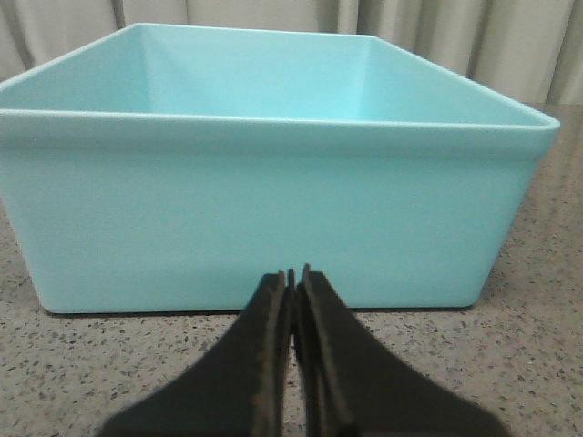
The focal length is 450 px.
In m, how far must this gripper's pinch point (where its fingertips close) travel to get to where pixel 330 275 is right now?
0.10

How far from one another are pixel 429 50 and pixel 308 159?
53.4cm

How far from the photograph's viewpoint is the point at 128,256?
7.88 inches

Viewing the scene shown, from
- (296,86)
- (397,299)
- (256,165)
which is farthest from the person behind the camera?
(296,86)

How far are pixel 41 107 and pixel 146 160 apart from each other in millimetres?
88

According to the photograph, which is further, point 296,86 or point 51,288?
point 296,86

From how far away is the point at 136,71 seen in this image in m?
0.41

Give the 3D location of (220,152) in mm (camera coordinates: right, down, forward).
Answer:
(-28, -19, 177)

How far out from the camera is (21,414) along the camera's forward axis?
6.69 inches

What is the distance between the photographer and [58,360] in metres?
0.19

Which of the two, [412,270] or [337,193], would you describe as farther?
[412,270]

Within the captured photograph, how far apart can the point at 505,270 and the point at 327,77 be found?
26.9cm

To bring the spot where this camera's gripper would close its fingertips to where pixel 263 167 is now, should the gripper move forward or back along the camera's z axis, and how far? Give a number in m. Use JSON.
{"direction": "forward", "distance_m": 0.066}

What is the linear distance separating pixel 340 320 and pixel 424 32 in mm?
633

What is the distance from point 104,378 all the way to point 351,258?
118 millimetres

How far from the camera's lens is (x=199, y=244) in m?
0.20

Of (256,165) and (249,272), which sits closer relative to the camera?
(256,165)

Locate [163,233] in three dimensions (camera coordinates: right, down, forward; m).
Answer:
(-0.056, 0.014, 0.195)

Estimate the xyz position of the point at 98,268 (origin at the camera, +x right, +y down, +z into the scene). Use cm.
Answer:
(-8.7, 3.0, 20.2)

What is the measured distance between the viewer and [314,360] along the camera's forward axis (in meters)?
0.08

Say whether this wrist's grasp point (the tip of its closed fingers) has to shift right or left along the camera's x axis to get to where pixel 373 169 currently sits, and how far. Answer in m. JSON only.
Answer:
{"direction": "right", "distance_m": 0.034}

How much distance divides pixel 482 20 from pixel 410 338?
551 millimetres

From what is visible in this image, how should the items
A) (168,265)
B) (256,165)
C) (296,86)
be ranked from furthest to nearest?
(296,86)
(168,265)
(256,165)

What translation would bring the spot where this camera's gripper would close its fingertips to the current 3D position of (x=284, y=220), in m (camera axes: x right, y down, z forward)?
(-0.003, -0.024, 0.081)

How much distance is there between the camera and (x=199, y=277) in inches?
8.28

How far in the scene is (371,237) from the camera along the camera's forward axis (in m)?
0.21

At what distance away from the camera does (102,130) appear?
6.59 inches
